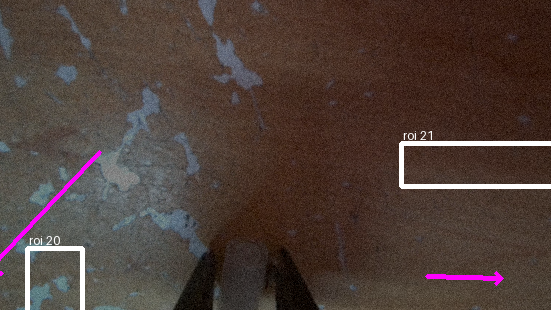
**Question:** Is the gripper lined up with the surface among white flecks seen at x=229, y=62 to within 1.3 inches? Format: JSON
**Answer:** {"estimate": false}

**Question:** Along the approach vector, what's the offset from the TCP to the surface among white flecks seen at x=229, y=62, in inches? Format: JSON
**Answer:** {"estimate_in": 0.8}

